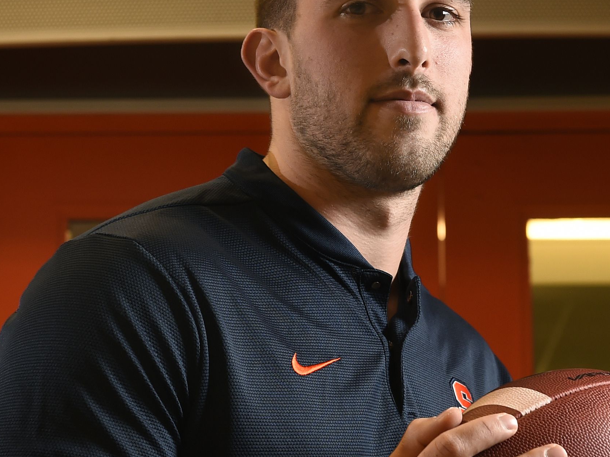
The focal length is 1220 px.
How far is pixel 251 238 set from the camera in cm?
134

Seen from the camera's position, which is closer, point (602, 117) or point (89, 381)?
point (89, 381)

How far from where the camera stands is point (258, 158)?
1.46m

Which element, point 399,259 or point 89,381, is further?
point 399,259

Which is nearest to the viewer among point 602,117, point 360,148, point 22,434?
point 22,434

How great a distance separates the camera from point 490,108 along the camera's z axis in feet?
8.25

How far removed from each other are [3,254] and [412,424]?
1.74 meters

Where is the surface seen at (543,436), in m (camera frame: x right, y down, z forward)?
(0.22, 0.19, 1.09)

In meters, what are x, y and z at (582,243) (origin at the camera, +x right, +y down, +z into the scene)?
(0.58, 0.03, 2.50)

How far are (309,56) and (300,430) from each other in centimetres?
44

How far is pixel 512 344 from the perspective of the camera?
2.43 m

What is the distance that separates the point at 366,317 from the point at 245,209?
182mm

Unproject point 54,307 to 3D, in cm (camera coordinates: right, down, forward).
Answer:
(-23, 7, 116)

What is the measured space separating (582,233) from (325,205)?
48.2 inches

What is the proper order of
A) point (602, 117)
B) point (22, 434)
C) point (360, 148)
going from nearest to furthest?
point (22, 434) < point (360, 148) < point (602, 117)

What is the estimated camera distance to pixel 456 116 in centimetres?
139

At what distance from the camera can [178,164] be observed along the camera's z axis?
102 inches

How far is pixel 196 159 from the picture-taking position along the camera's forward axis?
2583mm

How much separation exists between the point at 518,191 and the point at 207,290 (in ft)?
4.54

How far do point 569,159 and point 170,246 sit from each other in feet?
4.74

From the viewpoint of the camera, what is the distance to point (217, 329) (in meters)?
1.21

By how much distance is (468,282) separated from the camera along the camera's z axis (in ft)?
8.11
